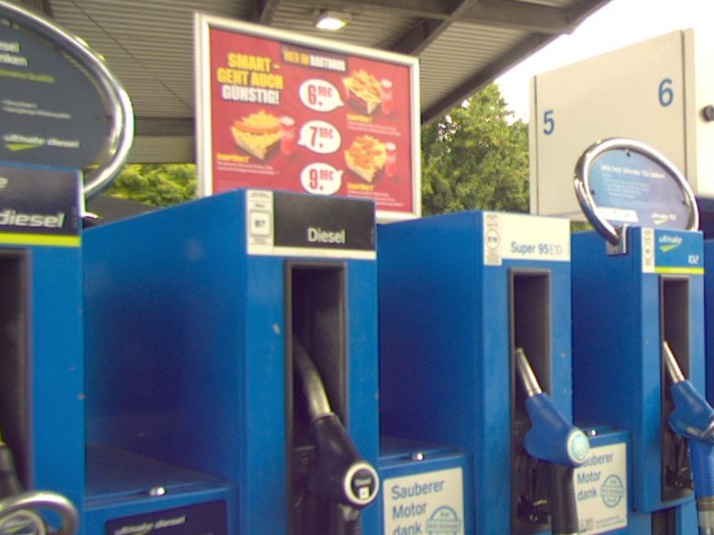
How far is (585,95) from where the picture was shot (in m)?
2.09

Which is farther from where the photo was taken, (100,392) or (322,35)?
(100,392)

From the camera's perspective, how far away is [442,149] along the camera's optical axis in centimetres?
163

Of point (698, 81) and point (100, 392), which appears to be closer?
point (698, 81)

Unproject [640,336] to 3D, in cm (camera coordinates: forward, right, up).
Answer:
(211, 70, -16)

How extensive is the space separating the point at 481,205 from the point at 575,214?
39cm

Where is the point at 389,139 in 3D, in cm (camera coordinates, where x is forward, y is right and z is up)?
(171, 7, 24)

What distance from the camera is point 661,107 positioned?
1879mm

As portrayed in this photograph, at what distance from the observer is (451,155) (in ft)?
5.26

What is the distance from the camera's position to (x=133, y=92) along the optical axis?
1148mm

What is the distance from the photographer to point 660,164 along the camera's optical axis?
187 cm

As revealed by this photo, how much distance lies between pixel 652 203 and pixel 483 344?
1.57ft

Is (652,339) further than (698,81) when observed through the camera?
Yes

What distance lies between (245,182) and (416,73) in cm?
35

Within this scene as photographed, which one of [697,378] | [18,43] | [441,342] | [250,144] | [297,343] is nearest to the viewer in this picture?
[18,43]

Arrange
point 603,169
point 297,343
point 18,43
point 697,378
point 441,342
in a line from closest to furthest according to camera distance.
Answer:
point 18,43 → point 603,169 → point 297,343 → point 441,342 → point 697,378

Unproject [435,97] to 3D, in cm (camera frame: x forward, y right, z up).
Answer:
(170, 15, 31)

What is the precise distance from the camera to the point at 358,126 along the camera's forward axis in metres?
1.62

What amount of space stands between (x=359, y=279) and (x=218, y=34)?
19.3 inches

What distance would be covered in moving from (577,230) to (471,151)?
1.00 ft

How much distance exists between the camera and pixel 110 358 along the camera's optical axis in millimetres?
2258

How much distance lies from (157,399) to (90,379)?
19cm

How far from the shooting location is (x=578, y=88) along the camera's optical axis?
6.91ft
